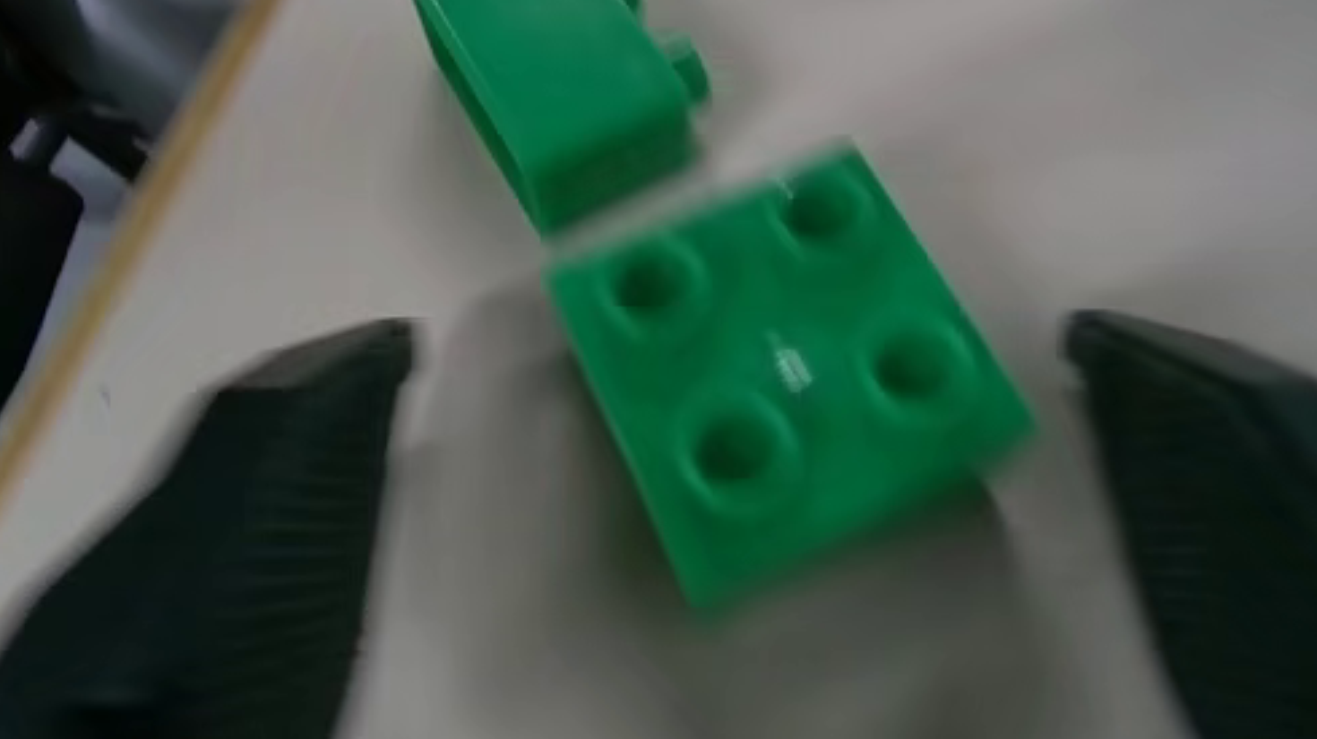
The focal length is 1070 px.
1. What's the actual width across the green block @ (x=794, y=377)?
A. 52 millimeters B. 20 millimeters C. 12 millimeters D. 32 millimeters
D
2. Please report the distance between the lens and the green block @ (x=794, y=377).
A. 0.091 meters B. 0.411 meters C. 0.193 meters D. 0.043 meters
A
